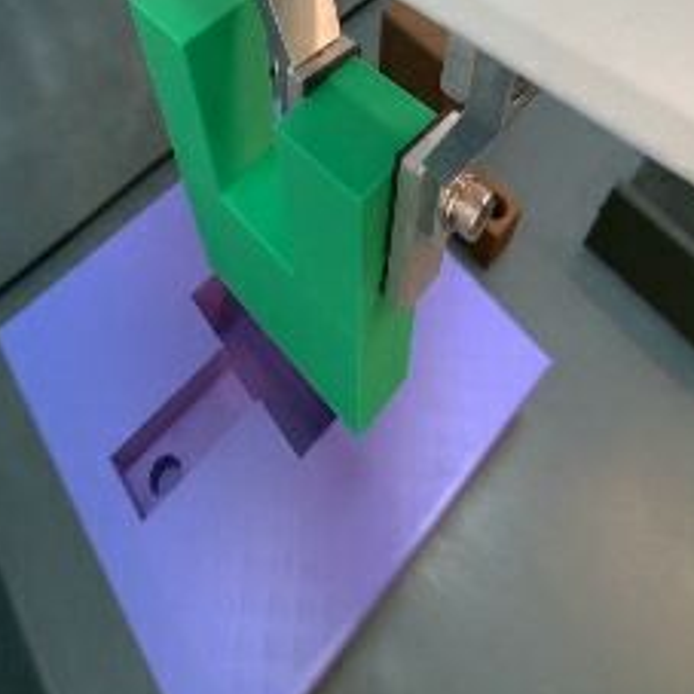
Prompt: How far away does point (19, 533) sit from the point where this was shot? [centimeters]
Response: That's 28.5 cm.

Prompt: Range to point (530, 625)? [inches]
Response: I'd estimate 10.7 in.

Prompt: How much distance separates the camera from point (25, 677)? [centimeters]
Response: 25.1 cm, roughly.

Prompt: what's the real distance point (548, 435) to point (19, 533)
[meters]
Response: It's about 0.333 m.

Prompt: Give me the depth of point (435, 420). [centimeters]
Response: 25.7 cm.

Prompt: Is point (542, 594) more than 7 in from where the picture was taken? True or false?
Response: true

